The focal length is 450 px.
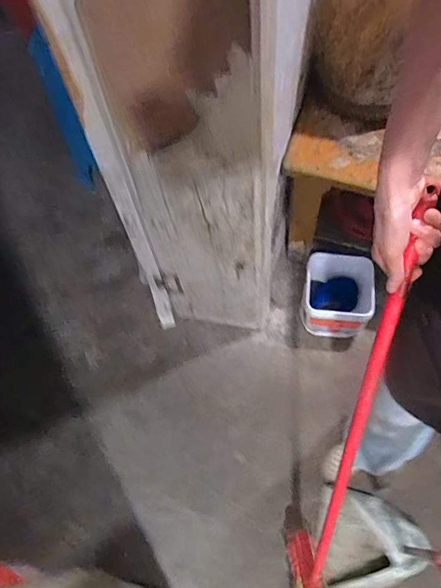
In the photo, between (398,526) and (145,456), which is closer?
(398,526)

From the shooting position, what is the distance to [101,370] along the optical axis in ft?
4.517

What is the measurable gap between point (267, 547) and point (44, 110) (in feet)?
6.763

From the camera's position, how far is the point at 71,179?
1937mm

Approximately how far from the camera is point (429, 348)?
0.592 meters

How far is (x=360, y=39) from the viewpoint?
96.3 cm

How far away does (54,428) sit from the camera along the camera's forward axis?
1.304 meters

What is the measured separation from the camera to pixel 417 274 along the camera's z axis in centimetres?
51.4

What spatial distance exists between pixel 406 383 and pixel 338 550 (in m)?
0.679

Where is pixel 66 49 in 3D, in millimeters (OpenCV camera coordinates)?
(-214, -345, 780)

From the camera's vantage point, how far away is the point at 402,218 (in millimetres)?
456

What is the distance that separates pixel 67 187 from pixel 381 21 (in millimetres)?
1363

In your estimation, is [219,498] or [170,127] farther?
[219,498]

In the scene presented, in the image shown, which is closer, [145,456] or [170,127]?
[170,127]

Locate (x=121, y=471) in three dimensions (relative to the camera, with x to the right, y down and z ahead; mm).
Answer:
(-269, 501, 1227)

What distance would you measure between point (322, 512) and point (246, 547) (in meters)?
0.228

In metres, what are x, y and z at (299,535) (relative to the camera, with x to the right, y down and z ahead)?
(0.191, 0.601, 0.998)

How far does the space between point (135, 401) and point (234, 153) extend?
0.802 m

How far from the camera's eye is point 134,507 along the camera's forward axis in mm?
1172

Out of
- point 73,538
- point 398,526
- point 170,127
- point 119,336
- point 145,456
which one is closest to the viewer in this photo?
point 170,127

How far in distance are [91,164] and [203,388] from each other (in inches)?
29.65

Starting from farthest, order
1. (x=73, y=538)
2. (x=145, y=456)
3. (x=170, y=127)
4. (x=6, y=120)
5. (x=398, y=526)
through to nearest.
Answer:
1. (x=6, y=120)
2. (x=145, y=456)
3. (x=73, y=538)
4. (x=398, y=526)
5. (x=170, y=127)

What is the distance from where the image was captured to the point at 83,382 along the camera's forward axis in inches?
53.56
